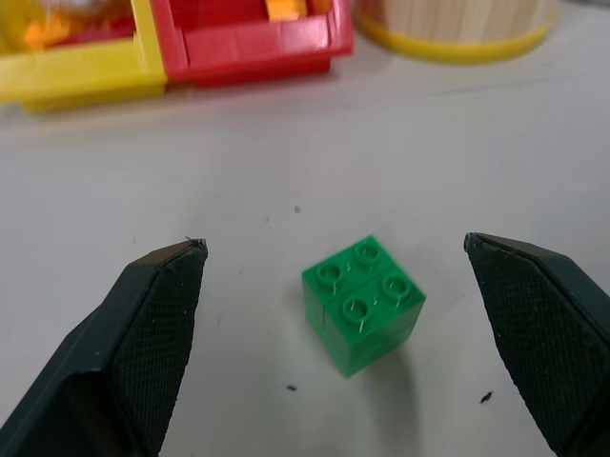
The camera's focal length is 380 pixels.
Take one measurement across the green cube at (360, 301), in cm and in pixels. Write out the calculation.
Actual size ≈ 3.9 cm
Edge pixels: (316, 330), (405, 274)
Size in pixels = √((405 - 316)² + (330 - 274)²) = 105 px
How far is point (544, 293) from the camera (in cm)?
7.1
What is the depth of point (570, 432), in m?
0.064
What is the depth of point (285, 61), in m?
0.242
